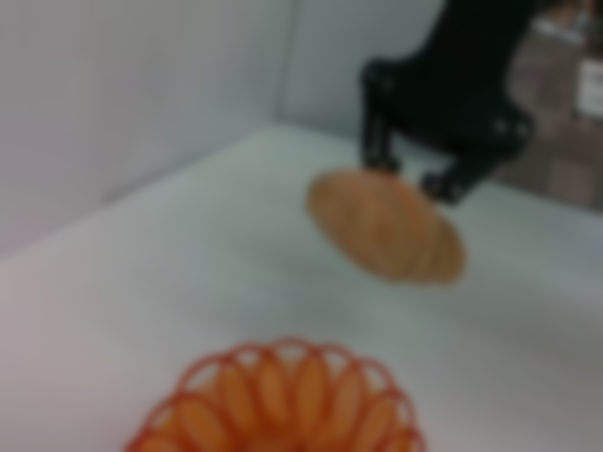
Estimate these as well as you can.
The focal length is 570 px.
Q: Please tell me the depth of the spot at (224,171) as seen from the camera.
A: 67.7cm.
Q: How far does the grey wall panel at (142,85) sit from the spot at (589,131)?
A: 328.0cm.
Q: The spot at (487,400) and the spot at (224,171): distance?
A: 39.6cm.
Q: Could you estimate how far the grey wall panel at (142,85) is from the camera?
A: 54.6cm.
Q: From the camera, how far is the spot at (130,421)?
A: 34.2cm.
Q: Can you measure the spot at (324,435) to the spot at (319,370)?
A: 3.7cm.
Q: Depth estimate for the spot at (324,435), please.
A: 33.8cm.
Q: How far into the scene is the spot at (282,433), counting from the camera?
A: 33.2cm.
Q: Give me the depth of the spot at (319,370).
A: 35.2cm.
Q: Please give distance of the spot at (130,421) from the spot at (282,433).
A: 9.0cm.
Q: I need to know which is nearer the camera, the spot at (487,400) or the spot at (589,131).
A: The spot at (487,400).
